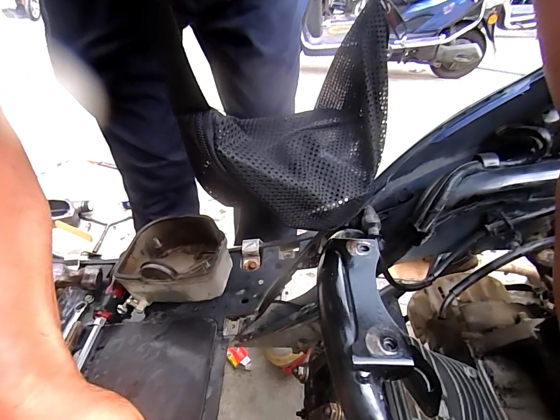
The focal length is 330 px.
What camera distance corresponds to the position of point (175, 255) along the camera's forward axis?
46.8cm

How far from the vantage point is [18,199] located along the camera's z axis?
0.229 metres

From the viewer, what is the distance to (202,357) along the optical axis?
36.7cm

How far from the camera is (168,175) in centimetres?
50.4

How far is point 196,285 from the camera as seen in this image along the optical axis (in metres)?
0.380

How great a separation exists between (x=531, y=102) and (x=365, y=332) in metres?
0.349

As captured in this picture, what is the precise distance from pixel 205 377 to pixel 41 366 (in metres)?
0.190

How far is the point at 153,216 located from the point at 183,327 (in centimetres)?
20.0

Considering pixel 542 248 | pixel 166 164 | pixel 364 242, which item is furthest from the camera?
pixel 166 164

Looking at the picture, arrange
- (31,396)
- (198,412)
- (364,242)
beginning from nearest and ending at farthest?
(31,396) → (364,242) → (198,412)

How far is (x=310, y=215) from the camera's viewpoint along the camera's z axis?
23.3 cm

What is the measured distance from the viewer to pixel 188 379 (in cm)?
34.8

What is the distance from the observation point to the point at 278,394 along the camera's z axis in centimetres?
66.3

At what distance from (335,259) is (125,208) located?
1091mm

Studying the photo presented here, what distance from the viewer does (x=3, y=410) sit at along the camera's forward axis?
0.175 m

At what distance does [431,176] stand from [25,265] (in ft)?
1.397

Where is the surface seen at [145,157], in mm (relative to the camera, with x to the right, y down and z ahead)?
(-190, -74, 459)

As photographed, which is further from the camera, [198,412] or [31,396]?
[198,412]

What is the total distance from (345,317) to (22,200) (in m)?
0.239

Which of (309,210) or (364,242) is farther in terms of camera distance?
(364,242)

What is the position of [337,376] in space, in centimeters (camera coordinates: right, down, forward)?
(3.5, 10.1, 19.7)

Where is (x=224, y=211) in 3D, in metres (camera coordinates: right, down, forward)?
(-0.200, 0.004, 1.181)

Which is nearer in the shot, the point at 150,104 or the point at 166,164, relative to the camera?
the point at 150,104
